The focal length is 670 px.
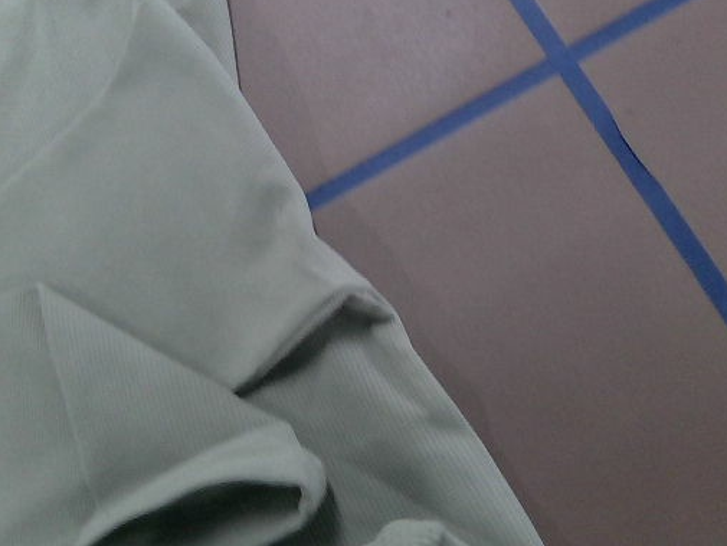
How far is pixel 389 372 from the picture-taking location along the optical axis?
29.4 cm

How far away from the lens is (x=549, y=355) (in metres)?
0.293

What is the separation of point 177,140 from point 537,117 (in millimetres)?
182

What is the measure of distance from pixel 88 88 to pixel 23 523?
0.746 ft

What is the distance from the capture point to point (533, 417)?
0.289m

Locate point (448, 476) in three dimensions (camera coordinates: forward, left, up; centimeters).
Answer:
(27.7, -3.5, -8.4)

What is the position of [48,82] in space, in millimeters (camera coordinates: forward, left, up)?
(370, 178, 107)

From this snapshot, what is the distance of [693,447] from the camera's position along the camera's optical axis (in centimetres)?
27.5

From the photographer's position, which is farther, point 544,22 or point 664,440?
point 544,22

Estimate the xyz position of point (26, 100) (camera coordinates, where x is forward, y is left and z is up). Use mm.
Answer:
(370, 190, 98)

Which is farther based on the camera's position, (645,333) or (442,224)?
(442,224)

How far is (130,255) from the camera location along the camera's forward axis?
13.11 inches

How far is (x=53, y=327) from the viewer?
332 mm

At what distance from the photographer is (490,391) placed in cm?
29.4

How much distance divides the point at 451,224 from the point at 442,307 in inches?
1.57

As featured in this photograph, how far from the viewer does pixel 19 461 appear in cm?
32.2

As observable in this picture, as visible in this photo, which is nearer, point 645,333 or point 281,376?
point 645,333

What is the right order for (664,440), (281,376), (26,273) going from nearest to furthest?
(664,440) → (281,376) → (26,273)

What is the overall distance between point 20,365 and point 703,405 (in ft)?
1.042

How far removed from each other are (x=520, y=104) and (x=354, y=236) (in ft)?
0.334

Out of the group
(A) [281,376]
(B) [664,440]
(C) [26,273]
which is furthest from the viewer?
(C) [26,273]

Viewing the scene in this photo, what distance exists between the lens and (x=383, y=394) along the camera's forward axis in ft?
0.957

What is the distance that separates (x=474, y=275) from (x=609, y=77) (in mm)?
114
